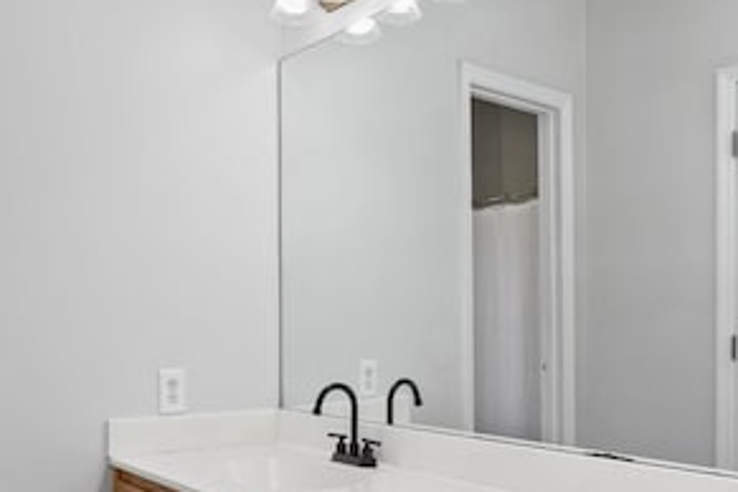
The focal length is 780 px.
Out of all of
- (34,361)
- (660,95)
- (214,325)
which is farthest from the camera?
(214,325)

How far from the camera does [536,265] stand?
1809 mm

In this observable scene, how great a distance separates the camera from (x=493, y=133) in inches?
74.3

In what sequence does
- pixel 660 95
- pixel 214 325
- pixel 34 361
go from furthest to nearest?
pixel 214 325 → pixel 34 361 → pixel 660 95

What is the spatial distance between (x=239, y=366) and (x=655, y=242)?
1.26m

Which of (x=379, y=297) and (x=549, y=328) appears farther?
(x=379, y=297)

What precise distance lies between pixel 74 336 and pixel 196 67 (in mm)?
863

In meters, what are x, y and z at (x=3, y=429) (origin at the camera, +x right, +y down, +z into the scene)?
(-0.92, 0.46, 1.86)

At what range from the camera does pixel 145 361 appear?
6.97 feet

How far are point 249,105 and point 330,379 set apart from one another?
87 centimetres

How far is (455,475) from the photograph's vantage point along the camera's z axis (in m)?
1.84

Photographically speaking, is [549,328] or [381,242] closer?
[549,328]

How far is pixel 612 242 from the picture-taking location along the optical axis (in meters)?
1.67

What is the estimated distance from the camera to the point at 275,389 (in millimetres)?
2404

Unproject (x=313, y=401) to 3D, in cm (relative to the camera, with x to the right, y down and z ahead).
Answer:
(-17, 47, 231)

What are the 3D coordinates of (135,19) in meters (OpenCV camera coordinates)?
(-0.66, -0.63, 2.18)

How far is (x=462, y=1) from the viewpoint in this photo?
1.95 m

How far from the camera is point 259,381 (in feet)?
7.77

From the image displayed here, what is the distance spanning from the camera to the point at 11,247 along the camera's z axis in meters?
1.90

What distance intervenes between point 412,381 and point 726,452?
2.63ft

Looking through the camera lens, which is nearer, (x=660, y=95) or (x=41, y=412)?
(x=660, y=95)

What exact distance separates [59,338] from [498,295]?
3.70ft

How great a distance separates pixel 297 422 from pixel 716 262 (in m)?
1.28
